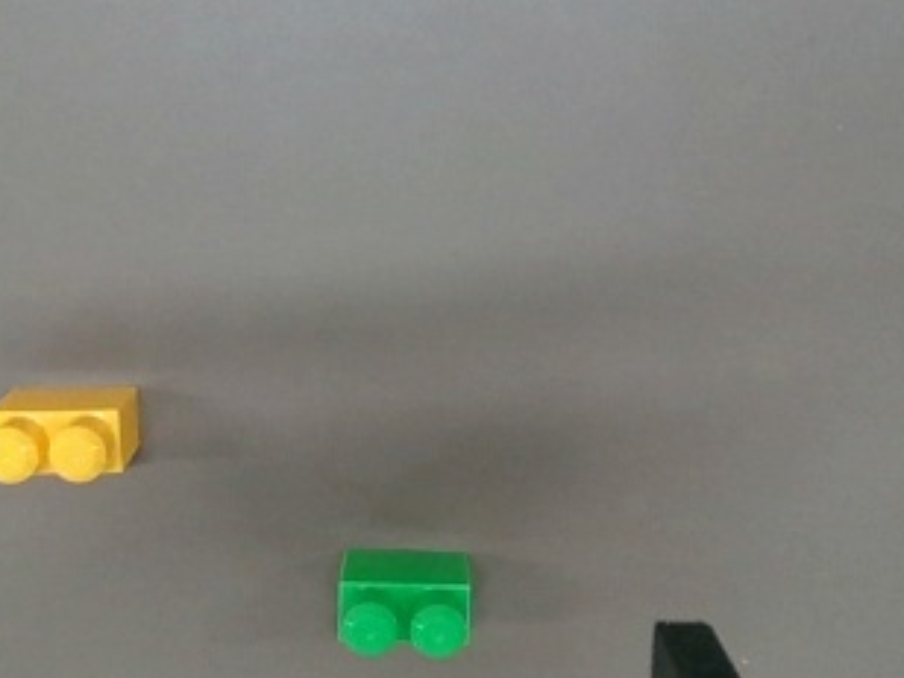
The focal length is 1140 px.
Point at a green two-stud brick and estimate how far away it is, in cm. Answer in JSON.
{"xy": [400, 597], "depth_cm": 53.4}
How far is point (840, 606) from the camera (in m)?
0.578
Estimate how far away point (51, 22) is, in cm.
53.6
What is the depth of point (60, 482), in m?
0.569
